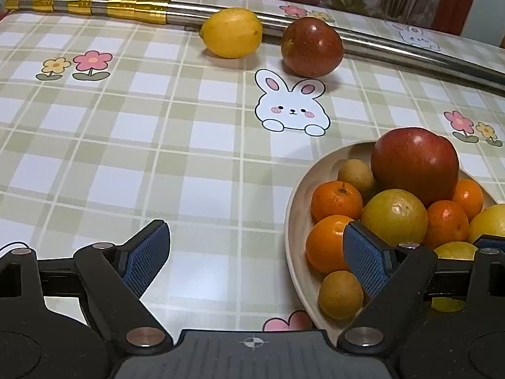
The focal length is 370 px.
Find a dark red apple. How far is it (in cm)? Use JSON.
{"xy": [417, 160], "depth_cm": 23.8}
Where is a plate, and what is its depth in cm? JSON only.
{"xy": [299, 223], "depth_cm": 22.9}
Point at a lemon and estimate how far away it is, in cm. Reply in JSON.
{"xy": [230, 33], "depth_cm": 35.9}
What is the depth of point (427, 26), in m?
0.792
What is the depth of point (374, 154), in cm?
26.4
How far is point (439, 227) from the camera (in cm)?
22.4
